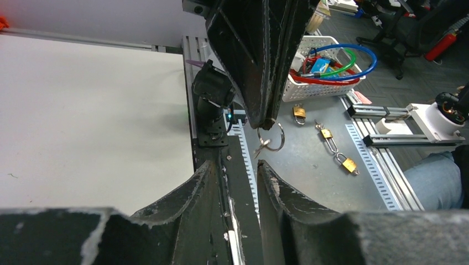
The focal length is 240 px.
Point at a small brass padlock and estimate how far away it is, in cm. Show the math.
Pixel: (347, 163)
Edges: (337, 153), (359, 173)
Apparent size = √((359 - 337)² + (173 - 153)²) = 30 px
Actual size ≈ 7.6 cm
Distance from the camera = focal length × actual size / apparent size = 240 × 7.6 / 30 = 60.8 cm
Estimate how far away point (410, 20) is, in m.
2.46
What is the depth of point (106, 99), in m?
0.54
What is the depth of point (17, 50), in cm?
54.8
